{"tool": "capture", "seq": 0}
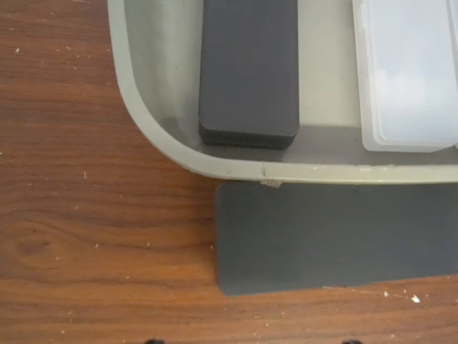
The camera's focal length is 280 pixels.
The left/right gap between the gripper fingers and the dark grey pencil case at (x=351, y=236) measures 0.07 m right.
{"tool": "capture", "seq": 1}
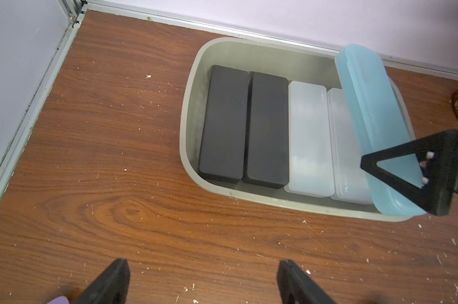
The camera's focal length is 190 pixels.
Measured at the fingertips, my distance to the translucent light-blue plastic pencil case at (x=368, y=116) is 0.26 m.
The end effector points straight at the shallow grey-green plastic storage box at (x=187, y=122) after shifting 0.02 m left and 0.00 m up.
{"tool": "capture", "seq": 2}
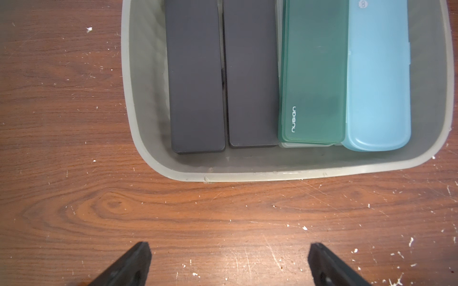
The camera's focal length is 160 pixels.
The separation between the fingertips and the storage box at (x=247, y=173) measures 0.08 m.
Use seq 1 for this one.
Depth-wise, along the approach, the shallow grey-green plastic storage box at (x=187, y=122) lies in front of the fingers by 0.20 m.
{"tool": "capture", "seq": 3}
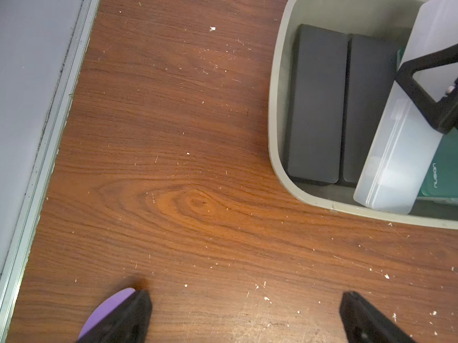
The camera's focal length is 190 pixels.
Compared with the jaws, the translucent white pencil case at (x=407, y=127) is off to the right.
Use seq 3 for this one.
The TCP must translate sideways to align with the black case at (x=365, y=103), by 0.16 m right.
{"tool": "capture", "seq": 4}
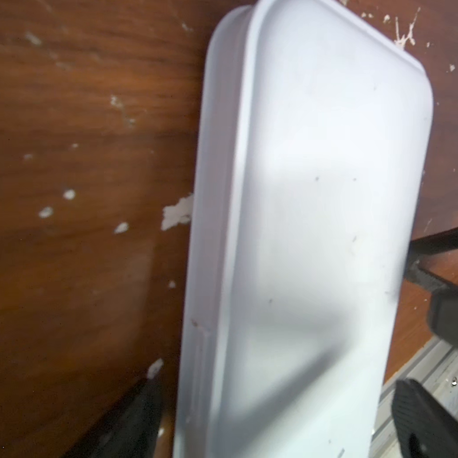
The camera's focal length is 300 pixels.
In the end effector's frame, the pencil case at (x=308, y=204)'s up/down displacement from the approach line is 0.05 m up.
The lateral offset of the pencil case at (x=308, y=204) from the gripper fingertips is 0.01 m right.
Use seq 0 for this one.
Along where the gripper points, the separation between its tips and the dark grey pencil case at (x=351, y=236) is 0.09 m.
